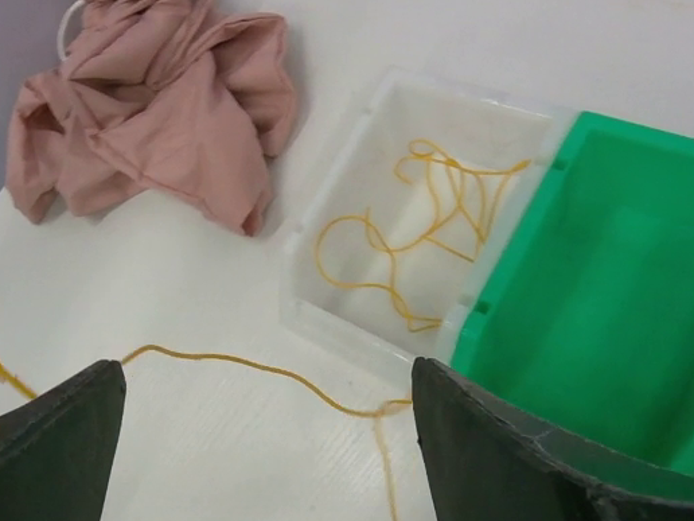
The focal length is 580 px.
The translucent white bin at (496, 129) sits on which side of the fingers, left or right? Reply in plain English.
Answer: To line up with the translucent white bin, the gripper must shift right.
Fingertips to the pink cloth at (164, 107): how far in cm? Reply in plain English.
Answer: The pink cloth lies roughly 40.6 centimetres from the fingertips.
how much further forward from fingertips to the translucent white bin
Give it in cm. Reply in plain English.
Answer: The forward offset of the translucent white bin from the gripper's fingertips along the gripper's axis is 22.2 centimetres.
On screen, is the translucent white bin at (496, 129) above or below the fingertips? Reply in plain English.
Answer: In the photo, the translucent white bin at (496, 129) is above the fingertips.
